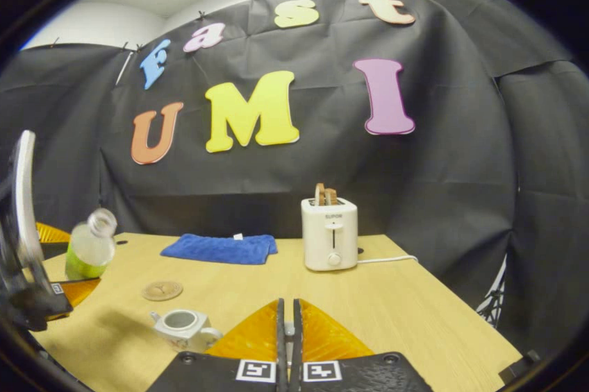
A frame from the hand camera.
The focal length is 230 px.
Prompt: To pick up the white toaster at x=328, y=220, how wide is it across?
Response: 0.123 meters.

